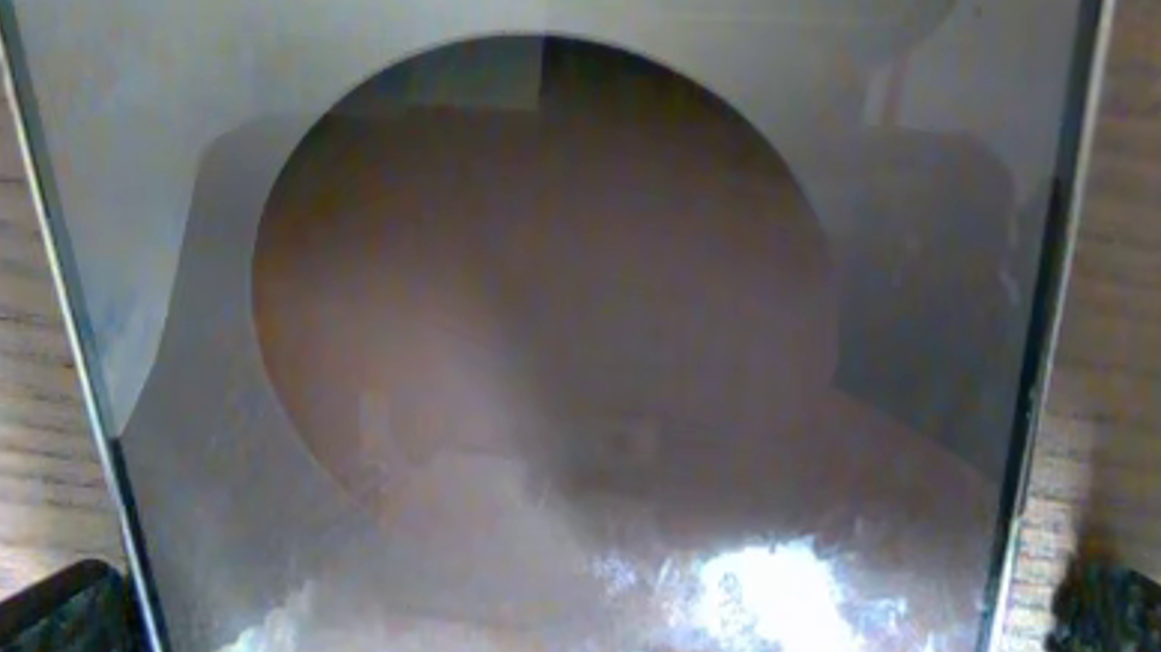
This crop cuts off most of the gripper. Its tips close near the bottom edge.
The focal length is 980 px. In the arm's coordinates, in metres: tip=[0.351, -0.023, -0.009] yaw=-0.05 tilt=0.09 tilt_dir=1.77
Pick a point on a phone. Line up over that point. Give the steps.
Phone: pixel (602, 279)
Going straight down, the gripper lands at: (599, 622)
Gap right in the picture ≈ 0.000 m
Gap up in the picture ≈ 0.037 m
Picture right, in the arm's axes = (cos(yaw), sin(yaw)) = (cos(-0.05), sin(-0.05)) = (0.999, -0.050)
Picture up, in the arm's axes = (-sin(yaw), cos(yaw)) = (0.050, 0.999)
Move = gap right · picture right + gap up · picture up = 0.000 · (0.999, -0.050) + 0.037 · (0.050, 0.999) = (0.002, 0.037) m
Goal = tip + move = (0.351, -0.023) + (0.002, 0.037) = (0.353, 0.014) m
Distance to move = √(0.002² + 0.037²) = 0.037 m
Lined up already (within 0.02 m)? 0.037 ≥ 0.02, so no
